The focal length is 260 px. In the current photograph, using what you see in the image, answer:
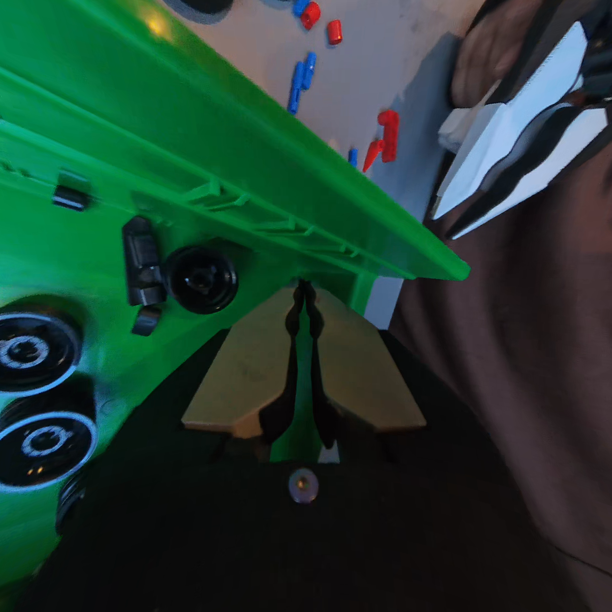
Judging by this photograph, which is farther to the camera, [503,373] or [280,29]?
[503,373]

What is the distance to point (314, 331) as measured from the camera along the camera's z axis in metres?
0.11

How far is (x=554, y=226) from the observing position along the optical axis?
0.696 feet

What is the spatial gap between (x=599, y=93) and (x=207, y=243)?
237mm

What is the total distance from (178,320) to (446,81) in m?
0.29

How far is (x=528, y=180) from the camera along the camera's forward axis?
160mm

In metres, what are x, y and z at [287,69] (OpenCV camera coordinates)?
(-0.010, -0.128, 0.139)

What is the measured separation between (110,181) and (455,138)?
0.637ft

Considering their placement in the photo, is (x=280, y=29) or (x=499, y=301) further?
(x=499, y=301)

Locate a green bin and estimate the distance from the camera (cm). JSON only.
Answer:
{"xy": [165, 132], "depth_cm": 4.6}

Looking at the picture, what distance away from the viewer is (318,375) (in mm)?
78

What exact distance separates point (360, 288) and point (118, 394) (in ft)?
0.44

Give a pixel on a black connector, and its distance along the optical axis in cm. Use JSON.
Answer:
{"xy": [141, 261], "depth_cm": 11.1}

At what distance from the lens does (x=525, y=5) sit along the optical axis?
0.15 m

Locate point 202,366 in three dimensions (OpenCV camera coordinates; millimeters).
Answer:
(-32, 19, 80)

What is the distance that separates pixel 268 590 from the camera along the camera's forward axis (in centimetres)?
3.8

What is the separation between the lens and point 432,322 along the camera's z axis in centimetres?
28.5

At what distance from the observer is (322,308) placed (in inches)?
4.19

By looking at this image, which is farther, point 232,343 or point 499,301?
point 499,301
